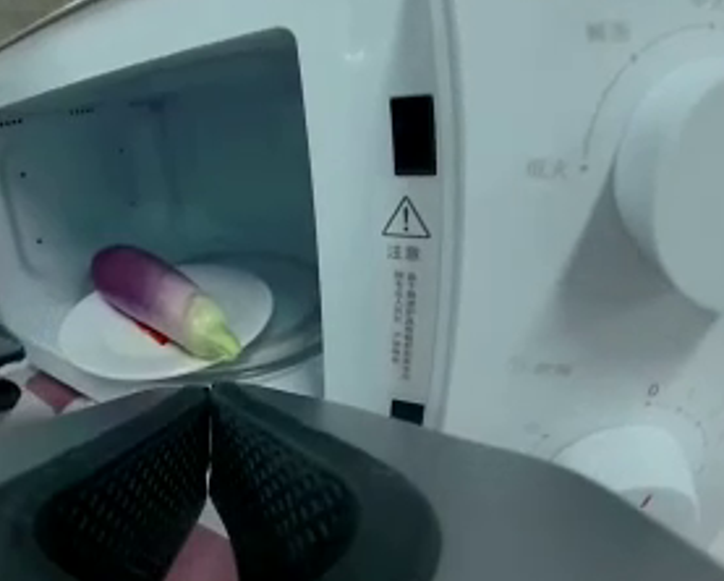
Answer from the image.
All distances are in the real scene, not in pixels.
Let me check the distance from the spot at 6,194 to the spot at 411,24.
Around 0.341 m
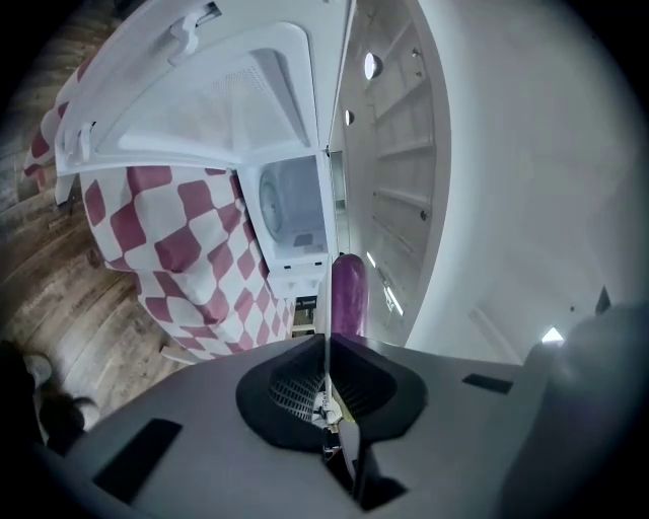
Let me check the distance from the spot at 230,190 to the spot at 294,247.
Around 0.285 m
